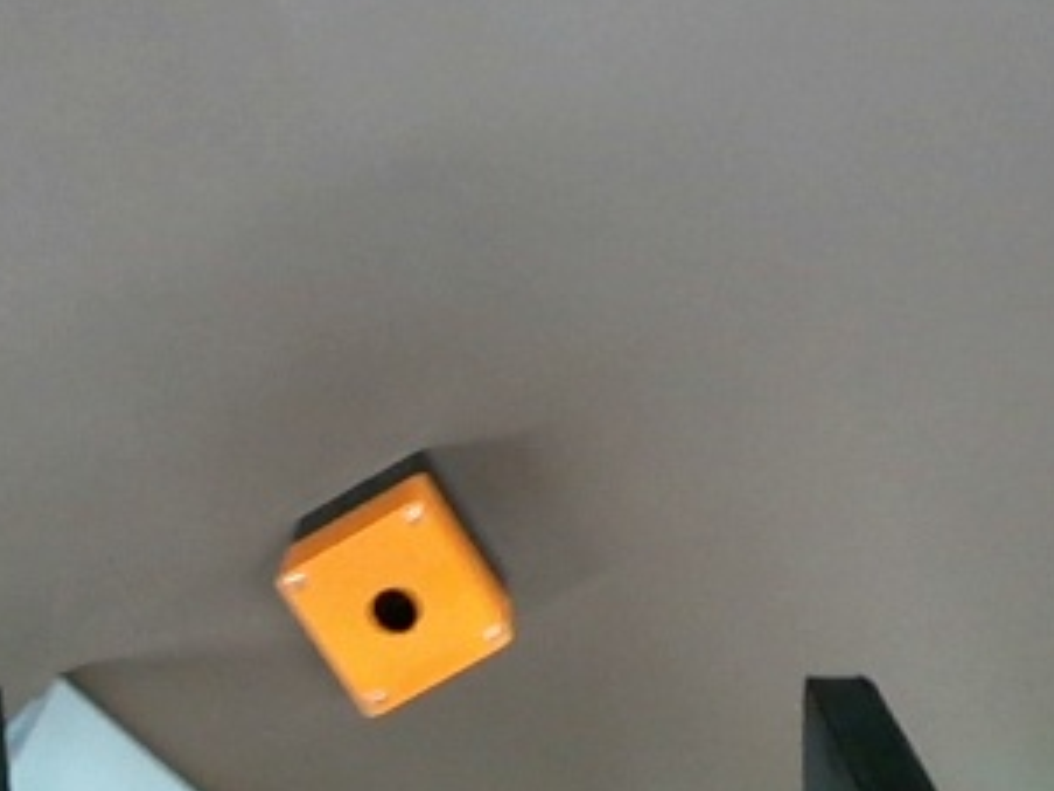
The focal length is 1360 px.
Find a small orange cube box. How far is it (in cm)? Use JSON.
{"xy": [390, 586], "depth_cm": 57.8}
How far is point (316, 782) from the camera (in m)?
0.66
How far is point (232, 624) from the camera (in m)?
0.65
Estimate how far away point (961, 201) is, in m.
0.61
